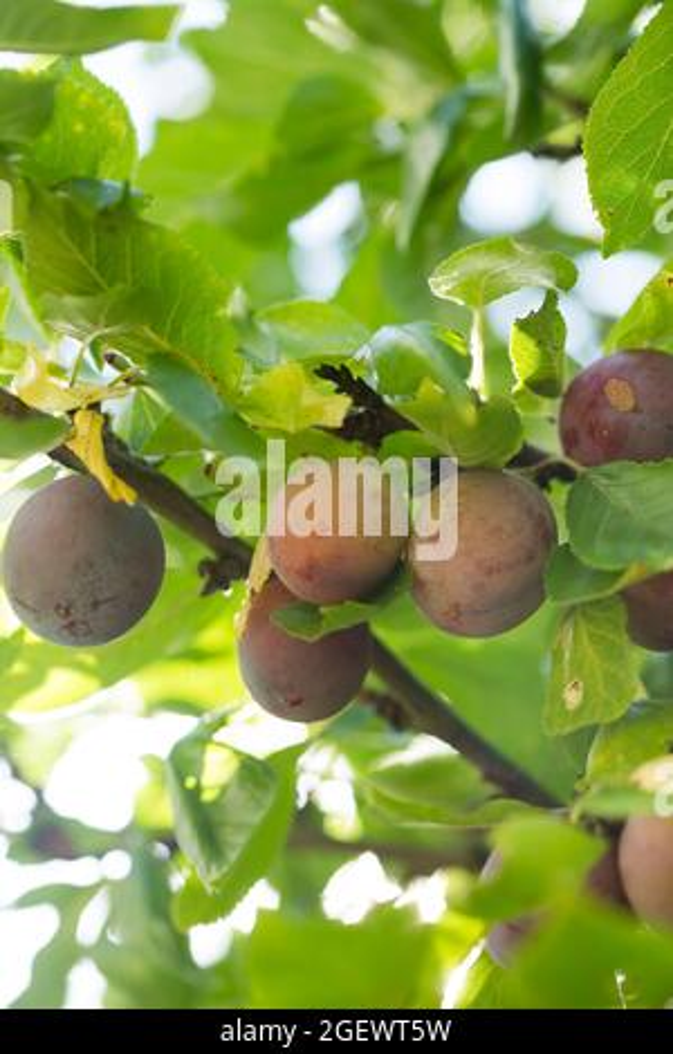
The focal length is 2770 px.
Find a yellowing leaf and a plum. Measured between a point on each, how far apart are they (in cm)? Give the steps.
Yellowing leaf: at (57, 391), depth ≈ 72.3 cm
Plum: at (487, 557), depth ≈ 71.7 cm
Offset in the image plane ≈ 12.0 cm
Depth offset = 72.3 − 71.7 = 0.6 cm
Straight-line distance = √(offset in the image plane² + depth offset²) = √(12.0² + 0.6²) = 12.0 cm
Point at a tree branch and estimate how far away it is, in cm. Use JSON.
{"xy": [391, 422], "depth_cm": 74.2}
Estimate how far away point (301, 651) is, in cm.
75.0
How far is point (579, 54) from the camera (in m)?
0.973
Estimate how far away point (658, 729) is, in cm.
74.0
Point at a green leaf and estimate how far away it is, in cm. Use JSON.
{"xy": [126, 283], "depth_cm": 71.6}
